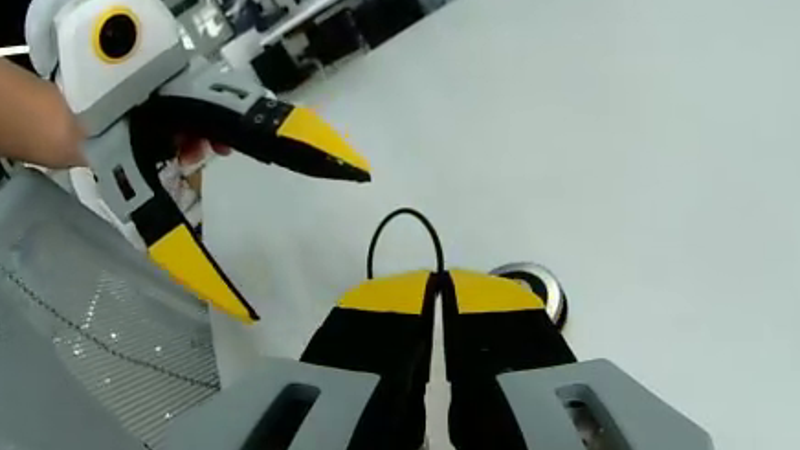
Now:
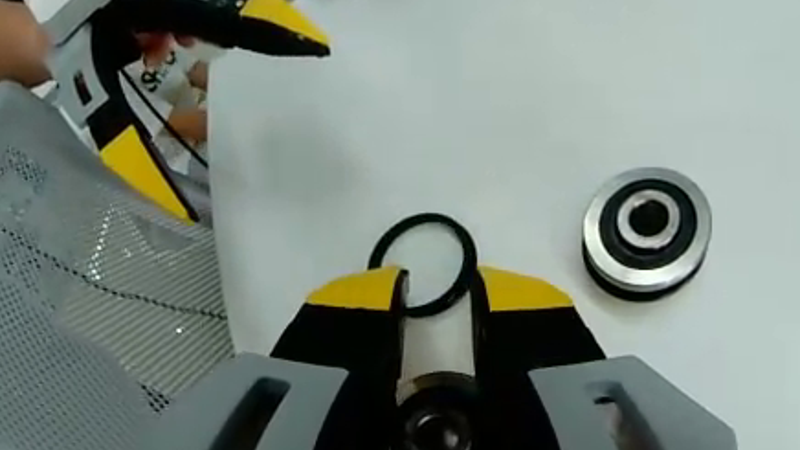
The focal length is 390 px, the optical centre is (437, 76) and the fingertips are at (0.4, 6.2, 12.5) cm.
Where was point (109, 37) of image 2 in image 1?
[146, 135]
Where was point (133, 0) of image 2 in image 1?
[169, 102]
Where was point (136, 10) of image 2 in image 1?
[172, 111]
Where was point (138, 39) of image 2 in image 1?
[174, 139]
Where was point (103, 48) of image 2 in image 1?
[142, 146]
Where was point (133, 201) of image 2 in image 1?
[146, 281]
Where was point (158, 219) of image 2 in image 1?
[167, 299]
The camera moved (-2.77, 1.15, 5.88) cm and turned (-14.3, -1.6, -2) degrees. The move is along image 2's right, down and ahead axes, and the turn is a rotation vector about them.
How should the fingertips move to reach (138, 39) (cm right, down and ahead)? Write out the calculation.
Same point in image 1: (174, 139)
Lens distortion: too large to triangulate
Depth by eye ≈ 19.9 cm
Right of the camera ≈ -19.5 cm
Down from the camera ≈ -2.5 cm
From the fingertips = (right, down, depth) − fingertips = (-19.5, -2.5, 19.9) − (0.4, 6.2, 12.5) = (-19.9, -8.7, 7.4) cm
Between the fingers? no
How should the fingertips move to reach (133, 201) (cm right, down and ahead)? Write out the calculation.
Same point in image 1: (146, 281)
Lens distortion: too large to triangulate
Depth by eye ≈ 19.3 cm
Right of the camera ≈ -20.5 cm
Down from the camera ≈ 8.3 cm
From the fingertips = (right, down, depth) − fingertips = (-20.5, 8.3, 19.3) − (0.4, 6.2, 12.5) = (-20.9, 2.1, 6.8) cm
Between the fingers? no
